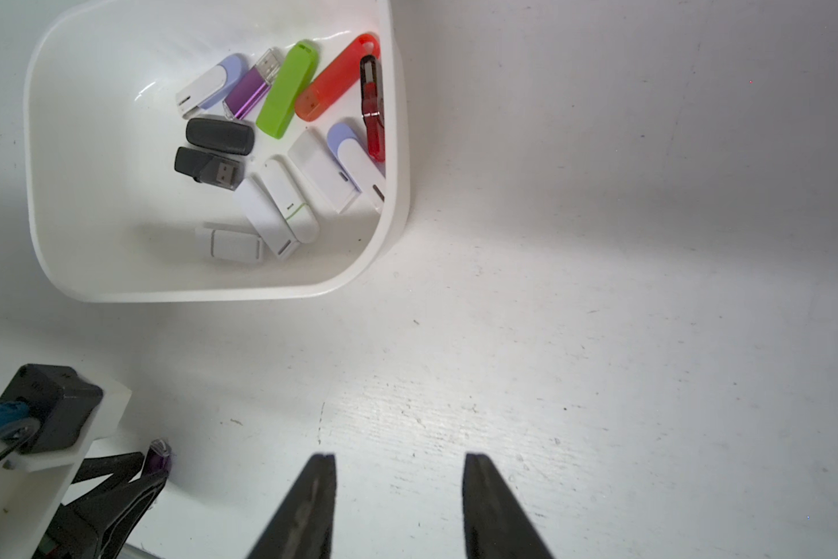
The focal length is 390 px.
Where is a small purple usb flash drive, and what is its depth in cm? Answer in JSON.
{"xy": [256, 81], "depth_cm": 25.8}
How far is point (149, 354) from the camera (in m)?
0.30
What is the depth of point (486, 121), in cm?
21.8
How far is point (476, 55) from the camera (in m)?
0.22
